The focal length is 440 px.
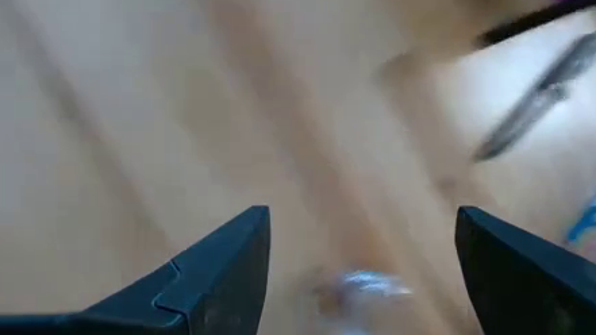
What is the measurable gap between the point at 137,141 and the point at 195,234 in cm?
5.7

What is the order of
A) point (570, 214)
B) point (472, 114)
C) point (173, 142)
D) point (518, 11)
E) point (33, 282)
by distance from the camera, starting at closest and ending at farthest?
point (33, 282)
point (173, 142)
point (518, 11)
point (472, 114)
point (570, 214)

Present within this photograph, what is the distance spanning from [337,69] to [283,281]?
13.6 cm

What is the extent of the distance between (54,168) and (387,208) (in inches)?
7.56

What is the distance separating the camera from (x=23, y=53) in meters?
0.21

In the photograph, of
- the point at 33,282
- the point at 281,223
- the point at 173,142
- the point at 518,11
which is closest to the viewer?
the point at 33,282

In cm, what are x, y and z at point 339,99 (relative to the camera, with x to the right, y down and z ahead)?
(2.7, -4.4, 28.0)

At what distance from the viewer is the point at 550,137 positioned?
369mm

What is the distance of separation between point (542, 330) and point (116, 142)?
8.04 inches

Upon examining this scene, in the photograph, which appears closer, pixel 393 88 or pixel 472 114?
pixel 393 88

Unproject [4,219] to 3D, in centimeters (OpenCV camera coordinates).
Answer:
(-12.9, 2.3, 20.1)

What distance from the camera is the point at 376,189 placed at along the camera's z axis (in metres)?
0.29

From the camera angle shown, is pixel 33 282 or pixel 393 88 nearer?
pixel 33 282

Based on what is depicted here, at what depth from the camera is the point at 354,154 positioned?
282 mm

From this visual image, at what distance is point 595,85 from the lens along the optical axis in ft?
1.33

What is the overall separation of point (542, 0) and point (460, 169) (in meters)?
0.13

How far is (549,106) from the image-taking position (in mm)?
372

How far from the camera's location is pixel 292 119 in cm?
26.5

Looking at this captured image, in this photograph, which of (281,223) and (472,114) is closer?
(281,223)

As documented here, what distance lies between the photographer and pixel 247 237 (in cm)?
8.7

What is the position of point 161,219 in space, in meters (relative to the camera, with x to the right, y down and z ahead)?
(-0.069, 0.026, 0.229)

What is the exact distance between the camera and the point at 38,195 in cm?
20.7

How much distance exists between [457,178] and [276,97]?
15.1 cm
